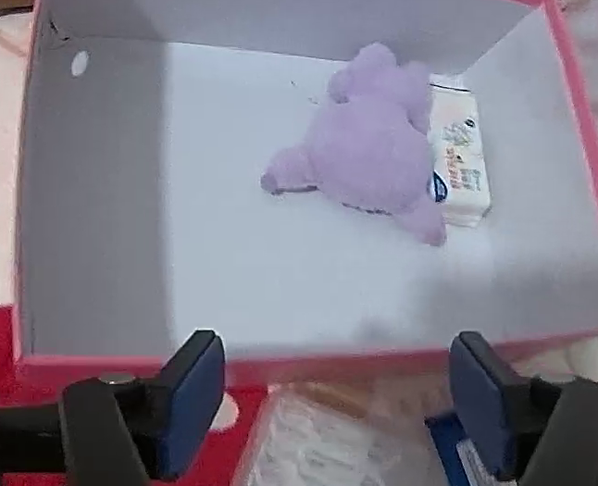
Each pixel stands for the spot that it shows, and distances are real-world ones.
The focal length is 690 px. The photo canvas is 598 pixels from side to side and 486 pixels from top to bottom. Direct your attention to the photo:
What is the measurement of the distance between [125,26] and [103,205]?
0.105m

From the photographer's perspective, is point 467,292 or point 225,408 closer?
point 225,408

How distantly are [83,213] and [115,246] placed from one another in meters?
0.024

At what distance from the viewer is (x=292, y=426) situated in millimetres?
333

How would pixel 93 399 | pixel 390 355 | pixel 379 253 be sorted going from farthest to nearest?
pixel 379 253 > pixel 390 355 > pixel 93 399

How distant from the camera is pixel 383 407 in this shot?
14.73 inches

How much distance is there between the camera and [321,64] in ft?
1.398

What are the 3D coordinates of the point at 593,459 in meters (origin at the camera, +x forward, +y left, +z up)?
(0.077, -0.036, -0.027)

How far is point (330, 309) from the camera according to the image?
14.95 inches

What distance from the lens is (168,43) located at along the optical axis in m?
0.393

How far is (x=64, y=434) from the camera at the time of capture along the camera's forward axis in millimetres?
86

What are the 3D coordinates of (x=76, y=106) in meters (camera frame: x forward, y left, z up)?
(0.362, 0.123, 0.073)

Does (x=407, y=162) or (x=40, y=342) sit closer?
(x=40, y=342)

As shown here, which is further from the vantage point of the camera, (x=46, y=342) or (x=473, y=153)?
(x=473, y=153)

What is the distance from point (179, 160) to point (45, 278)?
99 millimetres

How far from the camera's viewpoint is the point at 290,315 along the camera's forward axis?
0.371 m

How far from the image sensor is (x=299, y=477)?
0.326 m

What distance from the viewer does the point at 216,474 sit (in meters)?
0.333

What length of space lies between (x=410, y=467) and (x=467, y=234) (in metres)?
0.152

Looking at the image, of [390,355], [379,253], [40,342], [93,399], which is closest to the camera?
[93,399]

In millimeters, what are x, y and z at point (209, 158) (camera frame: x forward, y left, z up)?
(381, 50, 47)

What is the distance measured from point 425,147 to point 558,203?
0.083 meters

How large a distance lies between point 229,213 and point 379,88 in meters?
0.114
